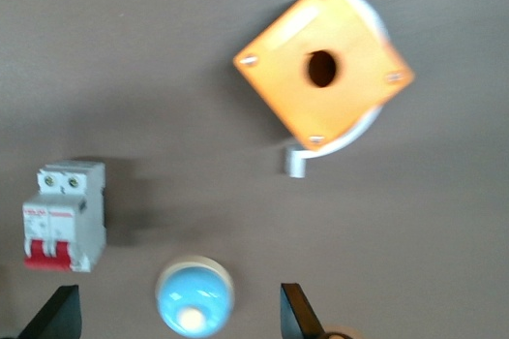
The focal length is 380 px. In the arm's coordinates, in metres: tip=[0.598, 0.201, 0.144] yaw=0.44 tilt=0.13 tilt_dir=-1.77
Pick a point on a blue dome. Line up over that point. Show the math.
Blue dome: at (194, 294)
Going straight down, the gripper lands at: (203, 190)
Gap right in the image ≈ -0.007 m
Gap up in the image ≈ -0.076 m
Image right, in the arm's axes = (cos(yaw), sin(yaw)) = (cos(0.44), sin(0.44)) = (0.905, 0.426)
Image up, in the arm's axes = (-sin(yaw), cos(yaw)) = (-0.426, 0.905)
Move = gap right * image right + gap up * image up = -0.007 * (0.905, 0.426) + (-0.076) * (-0.426, 0.905) = (0.026, -0.072) m
New position = tip + move = (0.598, 0.201) + (0.026, -0.072) = (0.624, 0.129) m
Distance to move = sqrt(0.026^2 + (-0.072)^2) = 0.077 m
Lined up before moving (within 0.02 m)? 0.077 >= 0.02, so no
